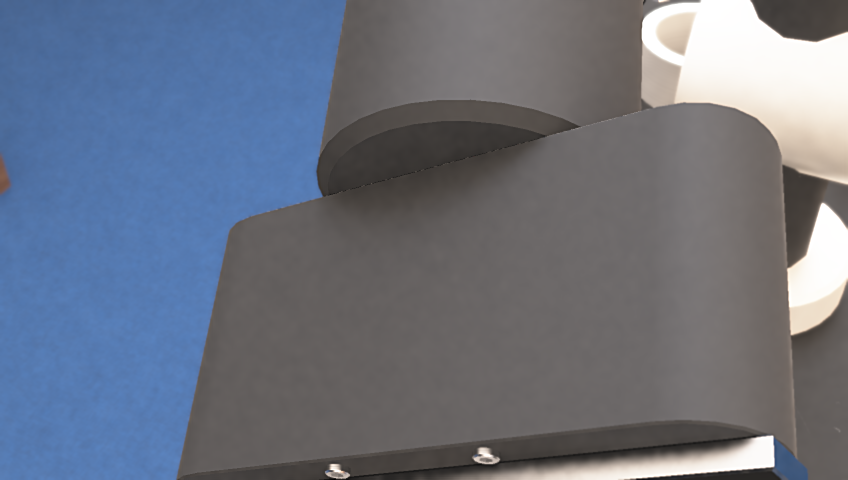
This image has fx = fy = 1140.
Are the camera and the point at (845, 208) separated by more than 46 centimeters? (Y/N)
Y
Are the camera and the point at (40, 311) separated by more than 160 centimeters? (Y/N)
Y
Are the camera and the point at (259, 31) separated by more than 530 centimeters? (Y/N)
N
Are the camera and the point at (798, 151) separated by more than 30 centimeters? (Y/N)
Y
